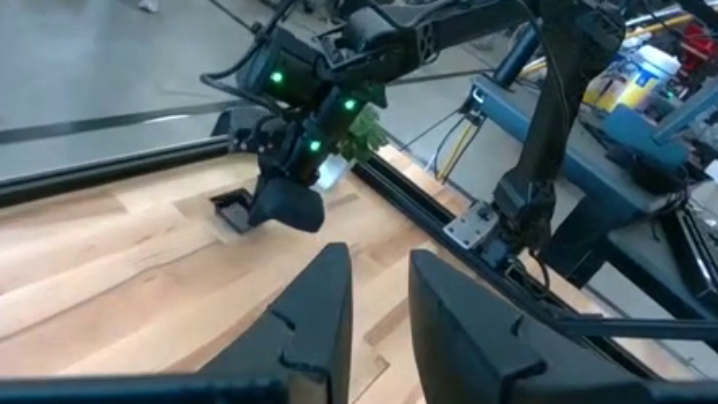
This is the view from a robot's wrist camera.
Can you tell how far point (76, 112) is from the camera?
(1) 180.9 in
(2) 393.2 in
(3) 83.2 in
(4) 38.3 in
(3) 83.2 in
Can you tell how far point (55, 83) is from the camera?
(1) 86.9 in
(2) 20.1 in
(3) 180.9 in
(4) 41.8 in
(1) 86.9 in
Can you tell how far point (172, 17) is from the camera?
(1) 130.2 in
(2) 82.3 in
(1) 130.2 in
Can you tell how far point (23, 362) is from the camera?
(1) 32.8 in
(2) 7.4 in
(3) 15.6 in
(3) 15.6 in
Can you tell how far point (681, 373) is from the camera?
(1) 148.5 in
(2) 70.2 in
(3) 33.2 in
(3) 33.2 in
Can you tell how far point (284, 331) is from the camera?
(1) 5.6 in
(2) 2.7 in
(2) 2.7 in
